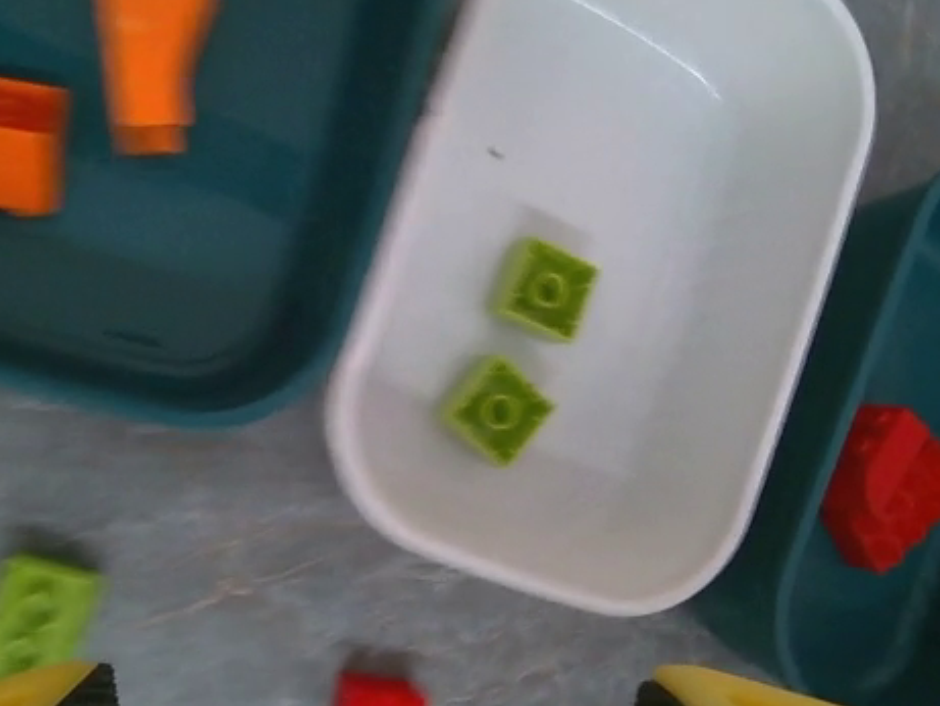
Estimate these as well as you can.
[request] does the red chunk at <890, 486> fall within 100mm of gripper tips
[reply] no
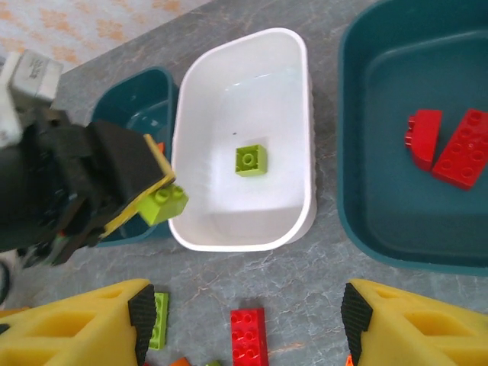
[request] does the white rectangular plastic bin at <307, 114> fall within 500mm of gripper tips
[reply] yes
